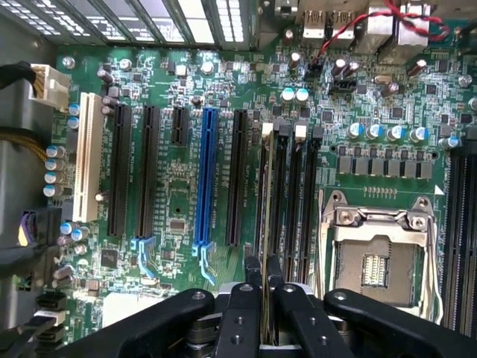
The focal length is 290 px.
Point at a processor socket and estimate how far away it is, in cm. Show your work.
Pixel: (376, 258)
Edge pixels: (319, 242), (427, 254)
Size in the image = sqrt((427 - 319)^2 + (254 - 242)^2) = 109 px
Real size: about 7.0 cm
Distance = focal length * real size / size in the image = 290 * 7.0 / 109 = 18.6 cm
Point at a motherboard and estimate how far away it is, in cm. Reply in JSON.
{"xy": [178, 194], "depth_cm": 20.4}
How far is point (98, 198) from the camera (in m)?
0.196
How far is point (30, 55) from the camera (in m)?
0.196
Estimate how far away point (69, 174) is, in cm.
20.6
